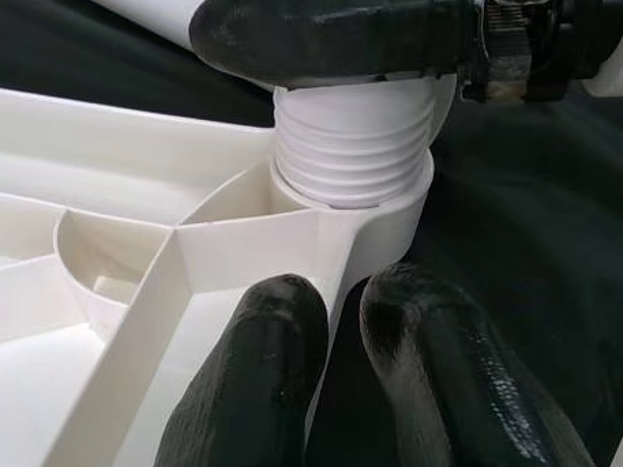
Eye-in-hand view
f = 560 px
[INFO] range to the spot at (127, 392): 15 cm
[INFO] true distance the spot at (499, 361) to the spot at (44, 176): 20 cm
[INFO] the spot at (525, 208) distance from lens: 23 cm
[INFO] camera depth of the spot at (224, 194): 18 cm
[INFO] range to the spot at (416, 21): 12 cm
